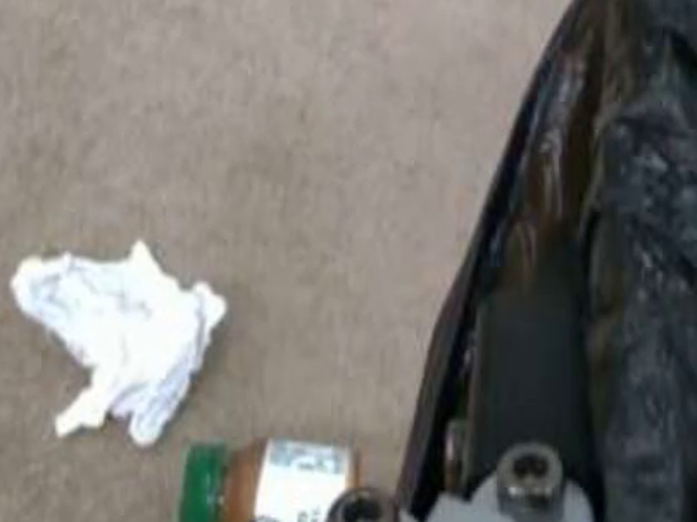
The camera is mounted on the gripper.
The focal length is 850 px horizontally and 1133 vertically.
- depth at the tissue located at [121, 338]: 53.4cm.
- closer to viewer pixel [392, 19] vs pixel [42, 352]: Pixel [42, 352].
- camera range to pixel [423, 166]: 67.1cm.
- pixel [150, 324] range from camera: 54.1cm.
